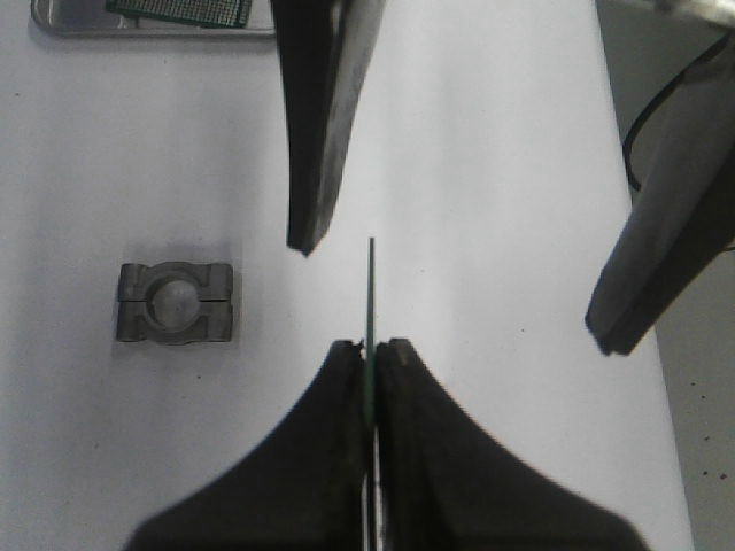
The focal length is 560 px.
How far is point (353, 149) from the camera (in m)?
0.311
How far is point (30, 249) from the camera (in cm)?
28.7
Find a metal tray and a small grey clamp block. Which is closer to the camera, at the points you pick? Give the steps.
Metal tray: at (62, 17), depth ≈ 32.0 cm
Small grey clamp block: at (210, 324), depth ≈ 27.0 cm
Comparison: 27.0 < 32.0
Closer to the camera: small grey clamp block
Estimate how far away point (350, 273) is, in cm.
29.2
